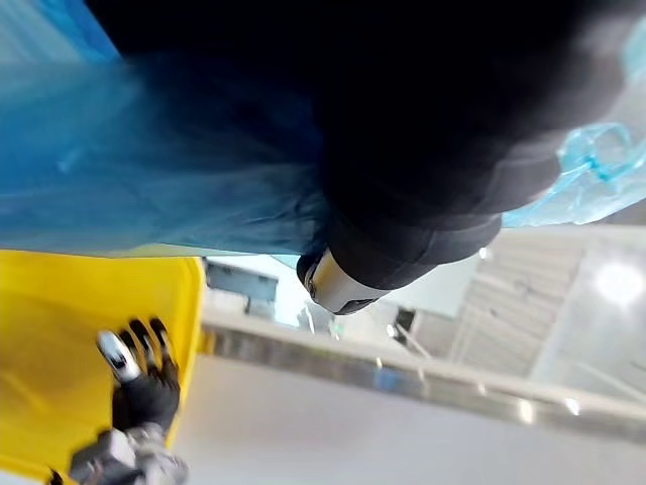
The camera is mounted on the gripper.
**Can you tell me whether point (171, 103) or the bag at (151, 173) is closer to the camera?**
Should be point (171, 103).

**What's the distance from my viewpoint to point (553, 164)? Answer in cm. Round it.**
8 centimeters.

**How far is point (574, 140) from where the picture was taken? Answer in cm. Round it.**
Estimated at 13 centimeters.

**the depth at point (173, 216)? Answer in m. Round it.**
Approximately 0.11 meters.

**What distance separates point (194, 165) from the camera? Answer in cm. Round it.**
I'd estimate 9 centimeters.

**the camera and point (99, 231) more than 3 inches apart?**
Yep

